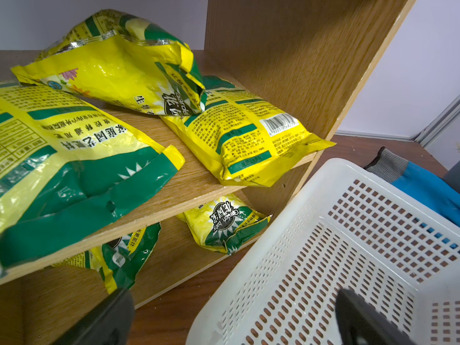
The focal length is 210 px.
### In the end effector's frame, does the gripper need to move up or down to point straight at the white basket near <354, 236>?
Move down.

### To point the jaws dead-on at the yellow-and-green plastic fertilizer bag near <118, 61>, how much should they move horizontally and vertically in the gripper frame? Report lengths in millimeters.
You'd move 81 millimeters left and 85 millimeters up.

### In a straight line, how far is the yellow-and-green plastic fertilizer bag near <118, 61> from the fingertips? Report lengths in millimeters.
158 millimeters in a straight line.

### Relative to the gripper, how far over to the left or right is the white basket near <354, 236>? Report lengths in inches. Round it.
Something like 8 inches right.

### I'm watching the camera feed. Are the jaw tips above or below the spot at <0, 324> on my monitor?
The jaw tips appear above the spot at <0, 324> in the image.

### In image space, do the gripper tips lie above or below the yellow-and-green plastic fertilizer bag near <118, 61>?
In the camera image, the gripper tips are below the yellow-and-green plastic fertilizer bag near <118, 61>.

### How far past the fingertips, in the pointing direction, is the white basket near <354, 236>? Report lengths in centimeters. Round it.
Around 21 centimeters forward.

